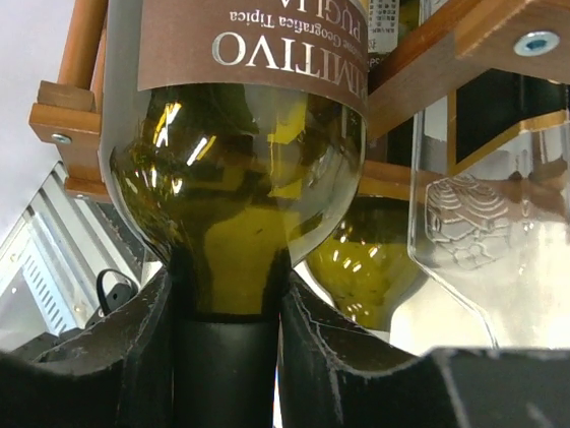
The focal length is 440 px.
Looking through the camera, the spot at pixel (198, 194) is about 4.0 in away.
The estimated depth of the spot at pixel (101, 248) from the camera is 18.1 in.
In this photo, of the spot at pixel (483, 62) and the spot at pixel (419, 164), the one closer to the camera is the spot at pixel (483, 62).
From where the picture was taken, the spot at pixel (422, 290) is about 12.1 in away.
